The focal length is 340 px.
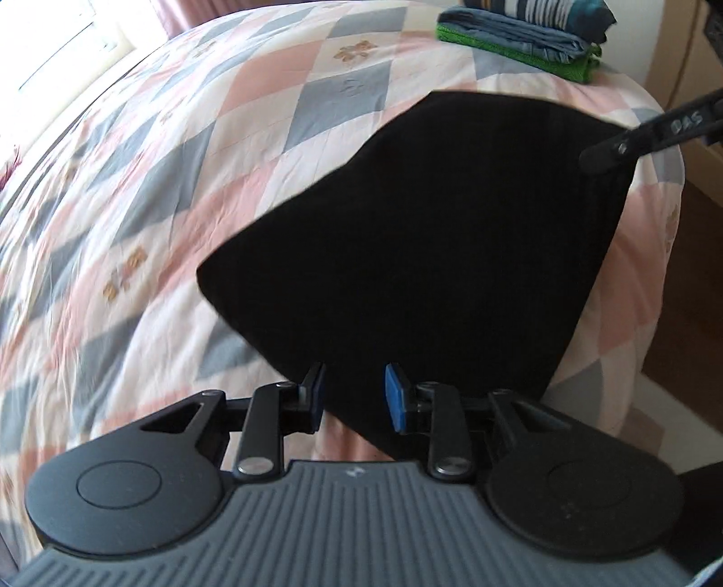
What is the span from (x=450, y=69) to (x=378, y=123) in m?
0.163

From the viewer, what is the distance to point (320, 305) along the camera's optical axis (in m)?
0.233

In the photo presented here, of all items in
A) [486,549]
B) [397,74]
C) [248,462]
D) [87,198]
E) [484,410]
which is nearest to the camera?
[486,549]

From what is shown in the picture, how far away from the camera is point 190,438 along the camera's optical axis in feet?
0.224

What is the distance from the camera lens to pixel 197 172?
0.403 meters

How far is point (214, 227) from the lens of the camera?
0.363 metres

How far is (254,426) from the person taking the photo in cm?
7.8

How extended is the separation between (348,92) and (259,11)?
28.68 inches

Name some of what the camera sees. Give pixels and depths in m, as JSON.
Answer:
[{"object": "patchwork quilt", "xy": [180, 158], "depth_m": 0.417}, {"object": "black garment", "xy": [429, 235], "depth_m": 0.232}]

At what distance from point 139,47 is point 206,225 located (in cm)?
228.1

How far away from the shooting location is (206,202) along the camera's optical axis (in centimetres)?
38.4

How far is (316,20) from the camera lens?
1.767 feet

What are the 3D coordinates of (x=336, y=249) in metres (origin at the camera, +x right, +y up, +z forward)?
(-0.014, 0.030, 0.241)

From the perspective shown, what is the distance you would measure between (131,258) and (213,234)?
128 mm

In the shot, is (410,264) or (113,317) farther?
(113,317)

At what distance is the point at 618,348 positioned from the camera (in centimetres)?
21.1

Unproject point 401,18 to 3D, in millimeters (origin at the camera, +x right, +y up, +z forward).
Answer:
(89, 540, 506)

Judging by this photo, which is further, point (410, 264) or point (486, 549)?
point (410, 264)
